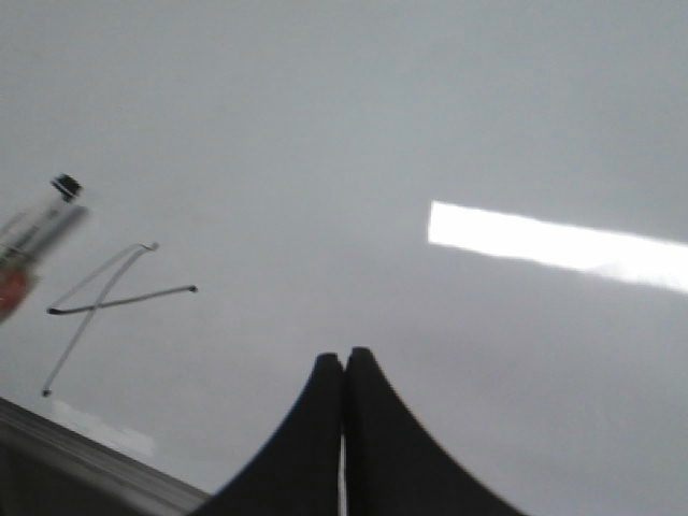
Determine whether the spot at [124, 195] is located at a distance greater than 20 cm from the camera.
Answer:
Yes.
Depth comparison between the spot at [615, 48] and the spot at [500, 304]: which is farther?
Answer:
spot at [615, 48]
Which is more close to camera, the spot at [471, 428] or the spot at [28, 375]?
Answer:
spot at [471, 428]
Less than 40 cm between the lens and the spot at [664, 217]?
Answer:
Yes.
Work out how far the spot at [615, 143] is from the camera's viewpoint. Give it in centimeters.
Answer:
27.8
